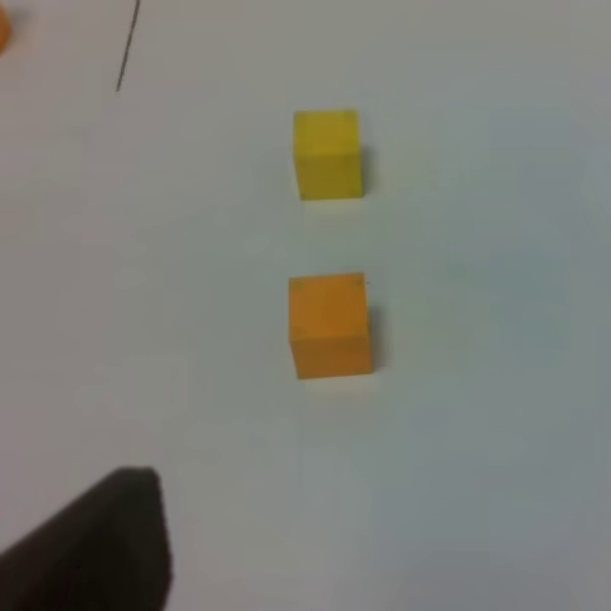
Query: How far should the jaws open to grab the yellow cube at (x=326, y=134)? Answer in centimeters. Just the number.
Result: 3.9
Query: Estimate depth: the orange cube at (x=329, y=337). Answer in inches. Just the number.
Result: 15.0
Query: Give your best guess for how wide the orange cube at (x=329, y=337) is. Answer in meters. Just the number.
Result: 0.038
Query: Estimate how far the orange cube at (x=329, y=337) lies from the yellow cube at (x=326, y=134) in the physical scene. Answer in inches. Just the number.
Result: 5.9
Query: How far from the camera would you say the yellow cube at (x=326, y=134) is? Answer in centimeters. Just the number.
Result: 47.0
